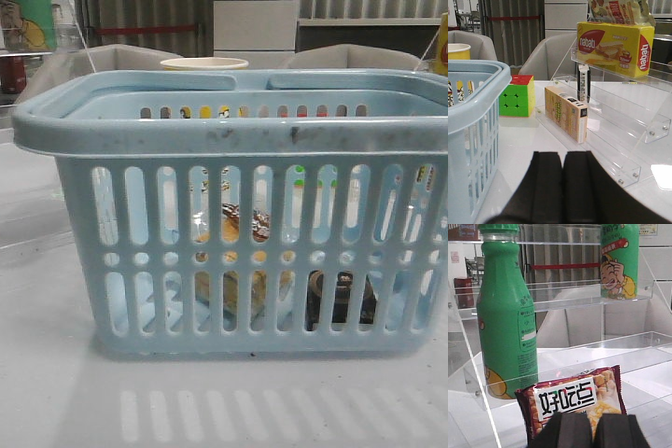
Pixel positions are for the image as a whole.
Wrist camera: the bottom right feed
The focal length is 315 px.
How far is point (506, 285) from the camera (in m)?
0.353
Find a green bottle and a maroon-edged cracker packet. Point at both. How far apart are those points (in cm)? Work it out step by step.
Green bottle: pixel (507, 314), depth ≈ 35.3 cm
Maroon-edged cracker packet: pixel (571, 405), depth ≈ 37.3 cm
Difference in the image plane ≈ 12.6 cm
Depth difference = 37.3 - 35.3 = 2.0 cm
Distance = √(difference in the image plane² + depth difference²) = √(12.6² + 2.0²) = 12.8 cm
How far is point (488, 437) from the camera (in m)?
0.492
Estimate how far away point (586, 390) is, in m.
0.386
